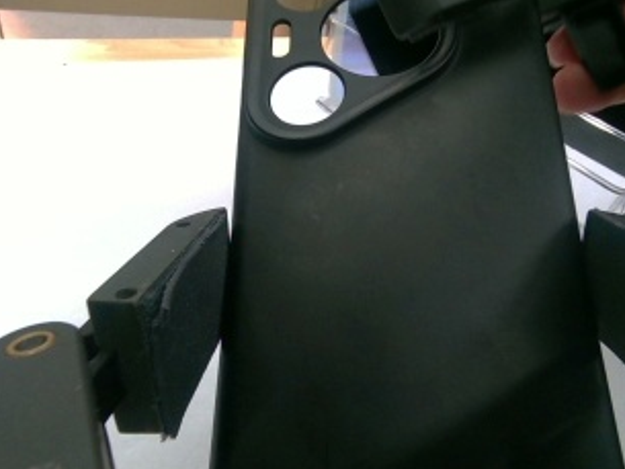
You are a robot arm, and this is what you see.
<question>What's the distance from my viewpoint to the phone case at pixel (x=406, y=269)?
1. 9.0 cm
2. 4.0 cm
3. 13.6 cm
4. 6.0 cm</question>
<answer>1. 9.0 cm</answer>
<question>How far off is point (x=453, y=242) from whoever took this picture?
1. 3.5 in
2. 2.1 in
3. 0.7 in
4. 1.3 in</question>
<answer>1. 3.5 in</answer>
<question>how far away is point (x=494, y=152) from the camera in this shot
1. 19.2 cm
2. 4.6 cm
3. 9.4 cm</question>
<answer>3. 9.4 cm</answer>
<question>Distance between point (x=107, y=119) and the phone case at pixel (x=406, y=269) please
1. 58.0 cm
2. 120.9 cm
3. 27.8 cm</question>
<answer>3. 27.8 cm</answer>
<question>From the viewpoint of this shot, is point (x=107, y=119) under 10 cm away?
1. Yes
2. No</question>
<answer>2. No</answer>
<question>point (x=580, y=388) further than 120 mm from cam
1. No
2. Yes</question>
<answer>1. No</answer>
